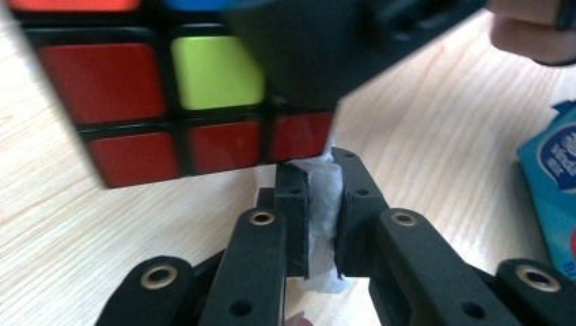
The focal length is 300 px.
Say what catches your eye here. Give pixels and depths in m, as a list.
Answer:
- crumpled white wipe [324,197]: 0.090 m

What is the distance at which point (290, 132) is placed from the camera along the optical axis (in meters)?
0.061

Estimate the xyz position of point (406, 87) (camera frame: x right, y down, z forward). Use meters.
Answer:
(0.083, -0.053, 0.206)

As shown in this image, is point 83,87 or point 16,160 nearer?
point 83,87

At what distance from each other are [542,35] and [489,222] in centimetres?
9.2

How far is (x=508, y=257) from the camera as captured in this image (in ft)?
0.453

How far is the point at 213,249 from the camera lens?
5.03 inches

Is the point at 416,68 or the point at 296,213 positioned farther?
the point at 416,68

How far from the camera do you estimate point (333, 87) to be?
0.046 meters

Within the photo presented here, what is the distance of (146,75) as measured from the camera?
43 mm

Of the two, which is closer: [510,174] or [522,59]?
[510,174]

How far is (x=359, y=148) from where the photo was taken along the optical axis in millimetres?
169

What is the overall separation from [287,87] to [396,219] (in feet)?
0.165

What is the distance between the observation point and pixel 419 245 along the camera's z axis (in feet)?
0.225

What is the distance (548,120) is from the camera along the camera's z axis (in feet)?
0.655

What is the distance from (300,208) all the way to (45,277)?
10.9cm

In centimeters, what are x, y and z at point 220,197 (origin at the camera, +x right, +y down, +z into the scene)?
(-3.3, 1.7, 14.3)
